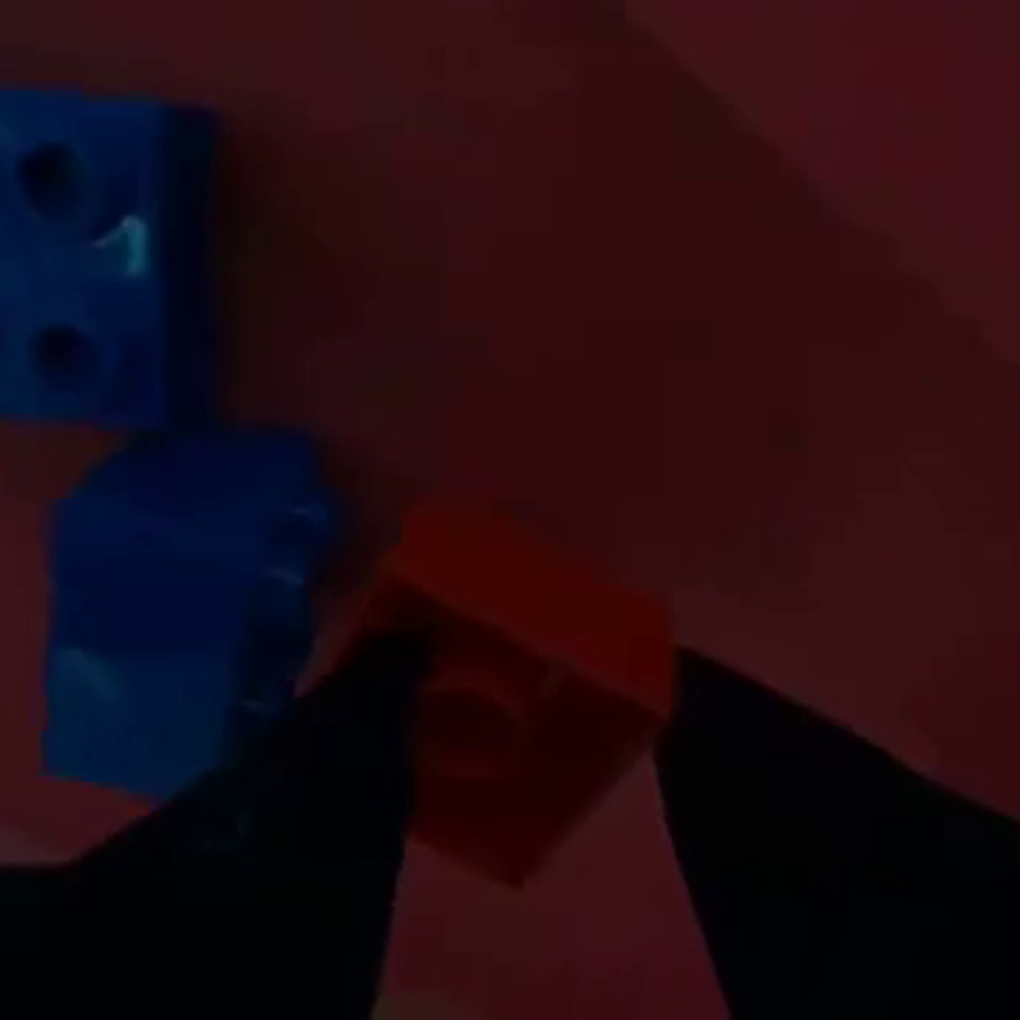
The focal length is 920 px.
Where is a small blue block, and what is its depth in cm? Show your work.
Pixel: (177, 638)
Edges: (53, 604), (316, 621)
Size in the image = sqrt((316 - 53)**2 + (621 - 604)**2) = 264 px
Real size ~ 2.8 cm
Distance = focal length * real size / size in the image = 920 * 2.8 / 264 = 9.8 cm
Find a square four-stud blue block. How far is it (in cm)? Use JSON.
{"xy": [12, 253], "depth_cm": 8.6}
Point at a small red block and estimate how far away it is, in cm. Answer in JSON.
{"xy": [500, 706], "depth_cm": 9.8}
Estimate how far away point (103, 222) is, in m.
0.086
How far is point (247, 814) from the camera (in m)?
0.064
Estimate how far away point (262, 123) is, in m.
0.102
